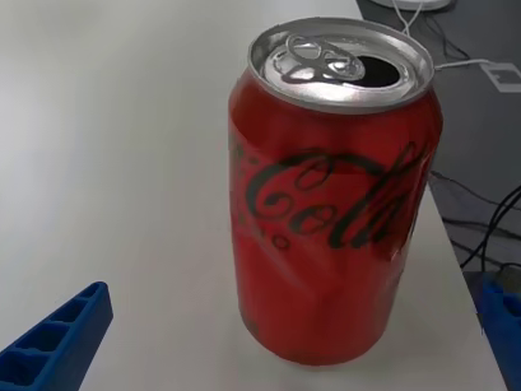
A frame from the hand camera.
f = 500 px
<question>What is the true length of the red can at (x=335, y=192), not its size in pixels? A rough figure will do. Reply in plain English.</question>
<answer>At full length, the red can at (x=335, y=192) measures close to 5 in.</answer>
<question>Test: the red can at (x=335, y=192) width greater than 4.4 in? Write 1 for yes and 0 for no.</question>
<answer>0</answer>
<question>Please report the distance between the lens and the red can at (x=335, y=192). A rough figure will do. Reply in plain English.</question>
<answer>The red can at (x=335, y=192) appears at a camera distance of 5 in.</answer>
